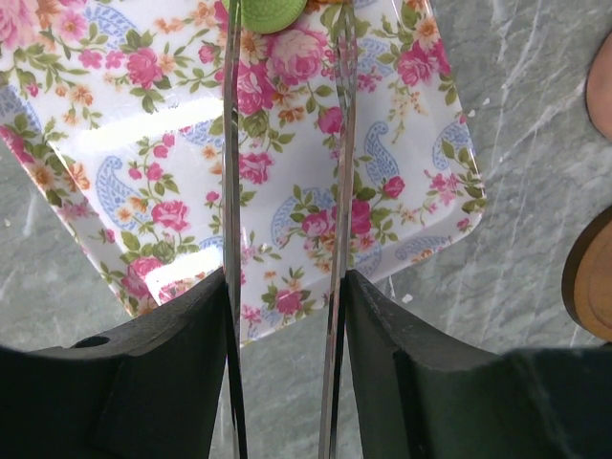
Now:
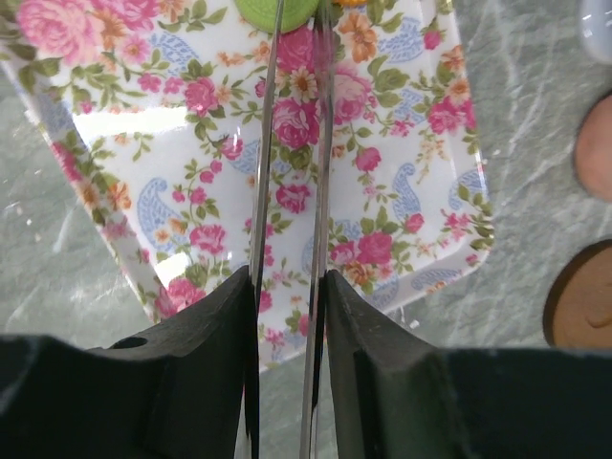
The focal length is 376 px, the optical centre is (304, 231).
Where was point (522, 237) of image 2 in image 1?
[528, 197]
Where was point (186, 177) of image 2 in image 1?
[140, 153]
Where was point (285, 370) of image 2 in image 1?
[268, 349]
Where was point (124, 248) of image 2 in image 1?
[85, 228]
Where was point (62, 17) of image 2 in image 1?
out of view
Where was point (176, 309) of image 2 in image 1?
[146, 288]
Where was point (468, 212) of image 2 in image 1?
[455, 172]
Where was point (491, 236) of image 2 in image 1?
[483, 197]
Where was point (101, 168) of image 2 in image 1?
[56, 150]
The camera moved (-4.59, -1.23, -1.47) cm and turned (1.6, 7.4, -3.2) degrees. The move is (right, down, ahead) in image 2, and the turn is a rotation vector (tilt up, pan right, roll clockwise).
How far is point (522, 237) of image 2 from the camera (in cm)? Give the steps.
In image 1: (528, 197)
Lens distortion: small
With the camera's turn undone = (528, 197) rotated by (-1.6, -7.4, 3.2) degrees = (467, 220)
Shift in x = 467 - 522 = -55 px
Pixels from centre = 467 - 304 = 163 px
Depth = (focal length × move right - pixels from centre × move ahead) / shift = (376 × (-4.59) - 163 × (-1.47)) / (-55) = (-1725.84 - (-239.61)) / (-55) = -1486.23 / (-55) = 27.0 cm
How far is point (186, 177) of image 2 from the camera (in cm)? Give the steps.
In image 1: (140, 153)
Lens distortion: small
With the camera's turn undone = (140, 153) rotated by (-1.6, -7.4, 3.2) degrees = (84, 148)
Shift in x = 84 - 186 = -102 px
Pixels from centre = 84 - 304 = -220 px
Depth = (focal length × move right - pixels from centre × move ahead) / shift = (376 × (-4.59) - (-220) × (-1.47)) / (-102) = (-1725.84 - 323.4) / (-102) = -2049.24 / (-102) = 20.1 cm
